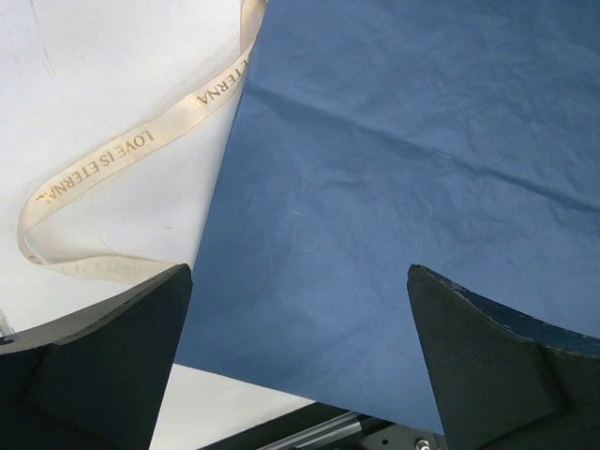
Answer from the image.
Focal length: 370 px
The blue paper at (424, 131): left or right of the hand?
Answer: right
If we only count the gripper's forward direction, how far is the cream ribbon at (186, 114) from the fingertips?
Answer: 202mm
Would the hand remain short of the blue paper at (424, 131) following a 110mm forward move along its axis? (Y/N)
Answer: Y
